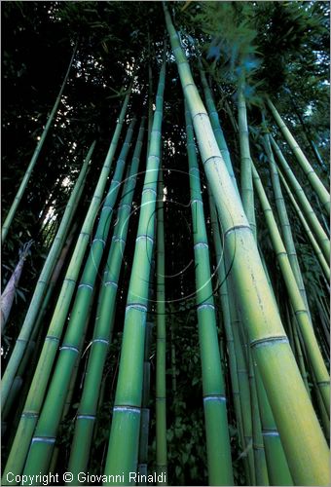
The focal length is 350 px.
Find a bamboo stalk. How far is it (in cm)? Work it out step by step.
Location: (103, 322)
Endpoints: (74, 483), (141, 121)
Size in pixels = sqrt((141 - 74)**2 + (483 - 121)**2) = 368 px
Actual size ~ 300.0 cm
Distance = focal length * actual size / size in pixels = 350 * 300.0 / 368 = 285.3 cm
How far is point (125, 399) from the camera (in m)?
2.062
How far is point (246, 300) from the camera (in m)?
1.842
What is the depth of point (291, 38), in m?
3.886
